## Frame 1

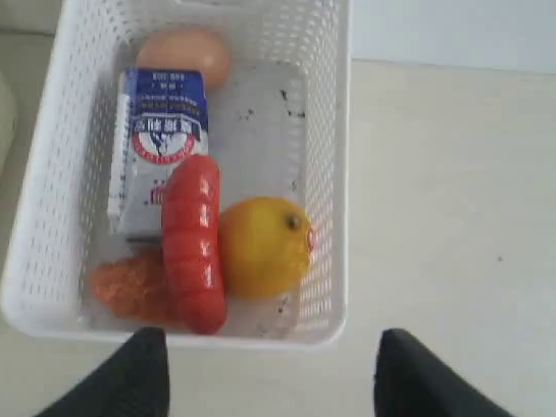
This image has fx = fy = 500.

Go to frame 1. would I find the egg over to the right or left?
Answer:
Left.
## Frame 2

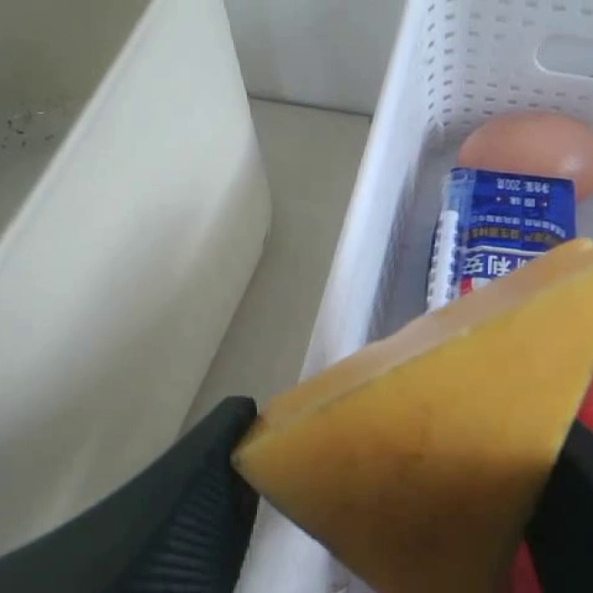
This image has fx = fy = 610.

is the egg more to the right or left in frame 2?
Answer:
Right.
